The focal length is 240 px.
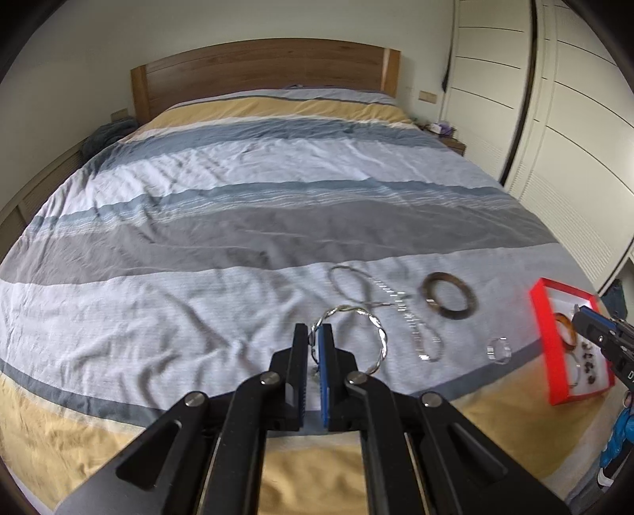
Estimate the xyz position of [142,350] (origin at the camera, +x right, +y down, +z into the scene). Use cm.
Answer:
(-18.4, 9.0, 20.4)

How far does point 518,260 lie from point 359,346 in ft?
1.178

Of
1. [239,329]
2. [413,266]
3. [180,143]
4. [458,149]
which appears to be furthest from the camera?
[458,149]

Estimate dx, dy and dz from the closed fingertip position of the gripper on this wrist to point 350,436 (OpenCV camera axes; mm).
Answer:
(32, 111, 41)

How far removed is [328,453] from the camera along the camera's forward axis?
15.9cm

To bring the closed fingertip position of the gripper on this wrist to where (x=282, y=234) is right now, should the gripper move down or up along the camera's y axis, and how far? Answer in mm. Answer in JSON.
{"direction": "up", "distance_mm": 81}

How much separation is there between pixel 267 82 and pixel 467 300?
161.7 cm

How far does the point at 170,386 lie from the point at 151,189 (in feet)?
1.561

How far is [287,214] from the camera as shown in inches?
15.45

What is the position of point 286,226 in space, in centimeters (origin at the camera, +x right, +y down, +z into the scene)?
(-4.2, -6.2, 36.8)

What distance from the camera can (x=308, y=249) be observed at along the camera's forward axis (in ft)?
1.085

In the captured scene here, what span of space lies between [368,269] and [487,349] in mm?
189

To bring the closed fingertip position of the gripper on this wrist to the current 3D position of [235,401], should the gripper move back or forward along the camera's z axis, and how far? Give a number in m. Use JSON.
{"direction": "back", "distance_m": 0.068}

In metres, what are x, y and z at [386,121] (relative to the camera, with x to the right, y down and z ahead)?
(0.373, -0.748, 1.054)

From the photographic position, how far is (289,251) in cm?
32.6

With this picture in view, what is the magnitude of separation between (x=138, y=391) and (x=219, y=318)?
12.4cm

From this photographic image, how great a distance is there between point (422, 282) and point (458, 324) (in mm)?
74

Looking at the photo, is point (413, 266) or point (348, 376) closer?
point (348, 376)

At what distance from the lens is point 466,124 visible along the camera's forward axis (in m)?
1.301

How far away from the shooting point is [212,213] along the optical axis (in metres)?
0.389

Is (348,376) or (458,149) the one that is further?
(458,149)

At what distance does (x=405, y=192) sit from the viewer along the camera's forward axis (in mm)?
475

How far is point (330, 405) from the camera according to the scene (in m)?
0.068

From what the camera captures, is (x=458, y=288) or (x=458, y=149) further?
(x=458, y=149)

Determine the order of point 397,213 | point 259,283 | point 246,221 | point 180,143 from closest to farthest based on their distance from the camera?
point 259,283, point 246,221, point 397,213, point 180,143

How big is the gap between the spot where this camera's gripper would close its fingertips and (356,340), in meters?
0.126

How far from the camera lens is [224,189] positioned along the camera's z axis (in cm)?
45.7
